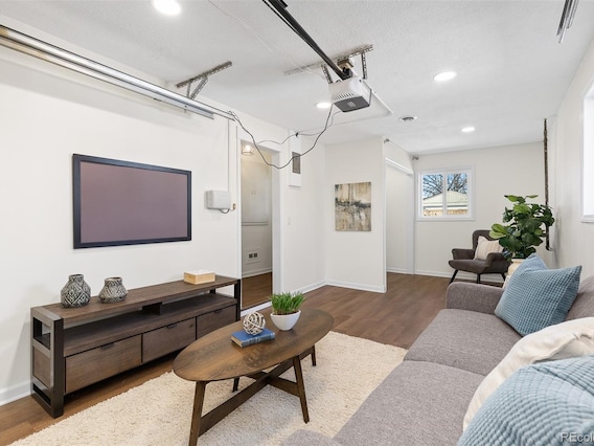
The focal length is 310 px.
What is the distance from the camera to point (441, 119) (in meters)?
4.02

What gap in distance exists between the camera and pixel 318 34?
2121mm

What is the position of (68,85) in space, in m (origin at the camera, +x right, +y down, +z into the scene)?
(-1.67, -1.00, 2.22)

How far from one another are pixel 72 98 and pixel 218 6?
1.30 meters

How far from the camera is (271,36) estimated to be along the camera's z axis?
2143mm

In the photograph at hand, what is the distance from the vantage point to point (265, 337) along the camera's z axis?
5.97 feet

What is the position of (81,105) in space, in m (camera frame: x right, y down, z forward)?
(-1.62, -0.88, 2.28)

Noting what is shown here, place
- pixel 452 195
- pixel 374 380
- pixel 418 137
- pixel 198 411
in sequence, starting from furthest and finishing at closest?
pixel 452 195 → pixel 418 137 → pixel 374 380 → pixel 198 411

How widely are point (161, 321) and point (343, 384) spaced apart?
4.66 ft

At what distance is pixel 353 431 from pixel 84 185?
238 centimetres

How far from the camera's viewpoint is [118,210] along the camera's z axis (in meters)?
2.47

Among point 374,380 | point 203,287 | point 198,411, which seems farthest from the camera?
point 203,287

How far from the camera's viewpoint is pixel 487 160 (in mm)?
5646

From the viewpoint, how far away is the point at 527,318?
5.63 feet

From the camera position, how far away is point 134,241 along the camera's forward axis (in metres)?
2.59

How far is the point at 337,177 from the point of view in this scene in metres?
5.24

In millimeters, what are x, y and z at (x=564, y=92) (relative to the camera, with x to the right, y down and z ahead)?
(2698, -1315, 3122)

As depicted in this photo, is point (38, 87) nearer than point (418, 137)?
Yes

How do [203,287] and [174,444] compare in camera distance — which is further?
[203,287]

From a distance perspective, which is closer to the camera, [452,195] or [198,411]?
[198,411]

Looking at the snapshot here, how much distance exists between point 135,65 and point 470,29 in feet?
8.44

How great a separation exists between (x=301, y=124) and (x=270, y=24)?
2.13 meters

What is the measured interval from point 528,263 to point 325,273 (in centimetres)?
347
